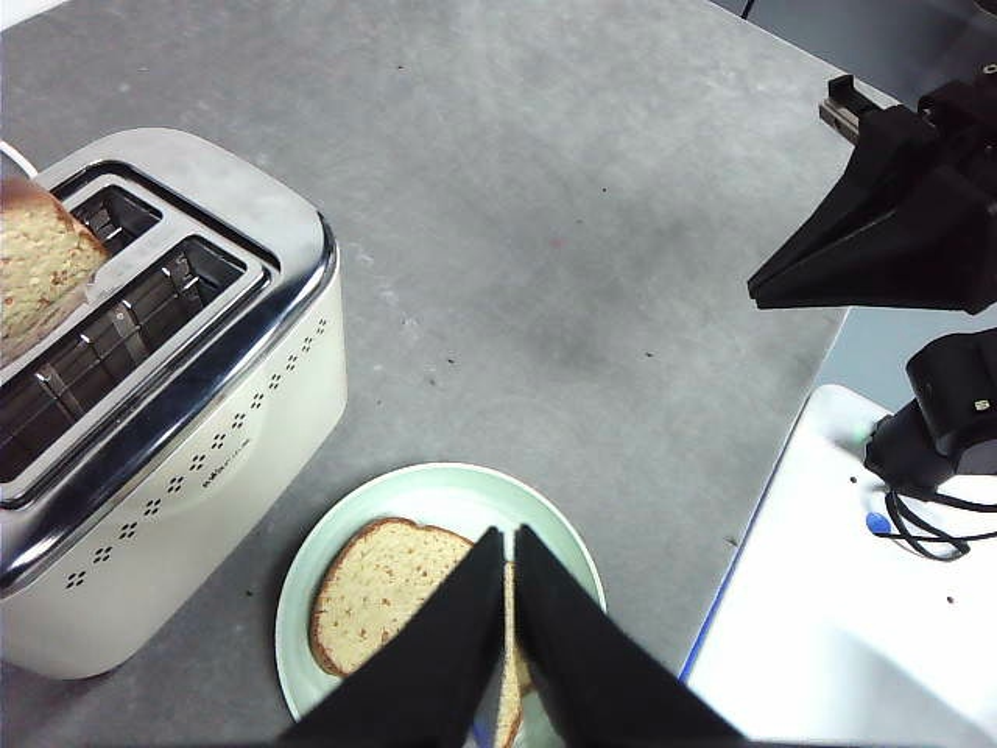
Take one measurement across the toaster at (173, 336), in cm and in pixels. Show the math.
Physical span ≈ 27.3 cm
Endpoints: (173, 130), (173, 614)
Span in pixels = 614 - 130 = 484 px
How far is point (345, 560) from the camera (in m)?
0.452
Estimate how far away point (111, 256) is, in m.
0.364
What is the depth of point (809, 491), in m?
0.549
